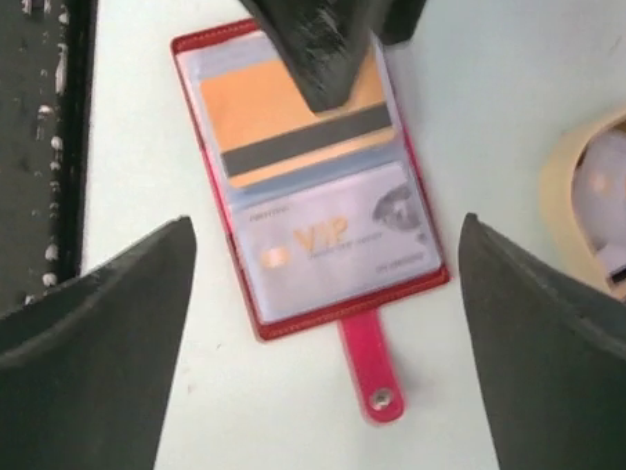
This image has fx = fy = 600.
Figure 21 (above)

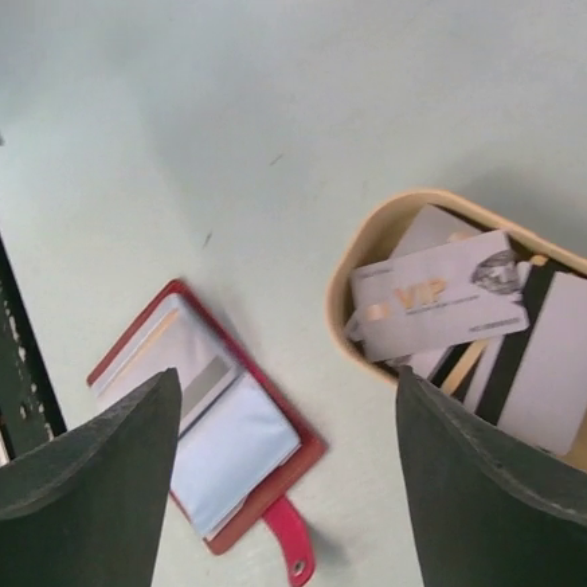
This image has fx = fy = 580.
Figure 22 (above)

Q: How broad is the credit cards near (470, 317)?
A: ~5.5 cm
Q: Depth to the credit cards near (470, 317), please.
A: ~30.2 cm
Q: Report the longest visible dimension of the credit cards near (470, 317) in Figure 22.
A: ~9.4 cm
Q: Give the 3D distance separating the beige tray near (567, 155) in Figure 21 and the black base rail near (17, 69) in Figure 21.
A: ~27.2 cm
